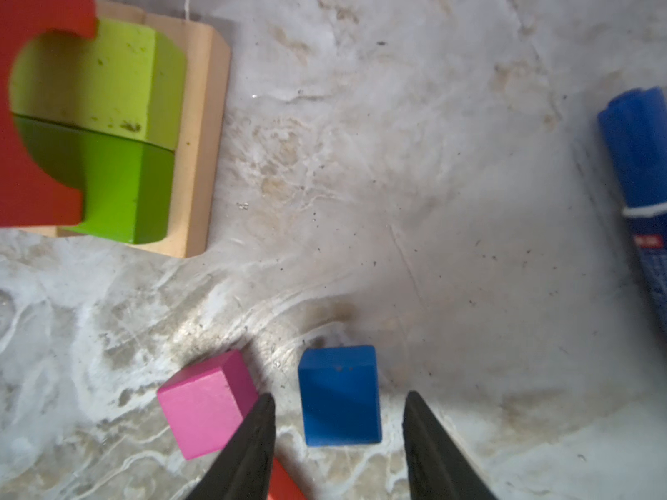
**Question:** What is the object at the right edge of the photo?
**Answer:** It looks like a blue marker pen with a cap.

**Question:** Please tell me the depth of the spot at column 268, row 164 as seen from the camera. Give it in m.
**Answer:** 0.111

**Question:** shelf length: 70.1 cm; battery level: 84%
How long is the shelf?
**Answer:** The shelf is 70.1 cm long.

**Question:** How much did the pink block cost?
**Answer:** I can't tell the price of the pink block from a photo.

**Question:** Looking at this photo, what's the depth of the magenta cube seen at column 205, row 402 in m?
**Answer:** 0.109

**Question:** Find the distance between the blue cube seen at column 339, row 394 and the camera. Give it in m.
**Answer:** 0.103

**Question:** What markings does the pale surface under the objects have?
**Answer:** Brownish stains and smudges

